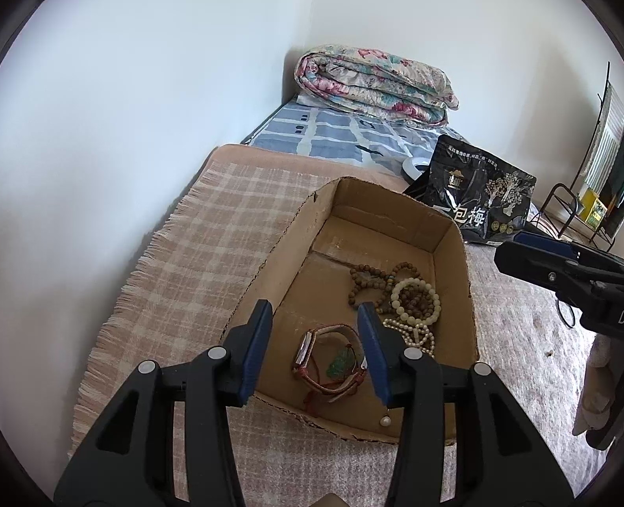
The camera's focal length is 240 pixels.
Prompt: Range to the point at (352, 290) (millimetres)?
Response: 242 millimetres.

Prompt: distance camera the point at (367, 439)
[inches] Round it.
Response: 4 inches.

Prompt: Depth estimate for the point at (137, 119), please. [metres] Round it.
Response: 0.18 metres.

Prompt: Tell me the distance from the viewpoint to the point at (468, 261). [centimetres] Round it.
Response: 31 centimetres.

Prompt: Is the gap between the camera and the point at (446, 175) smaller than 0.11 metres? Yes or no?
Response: No.

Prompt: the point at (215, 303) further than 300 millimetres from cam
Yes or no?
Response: No.

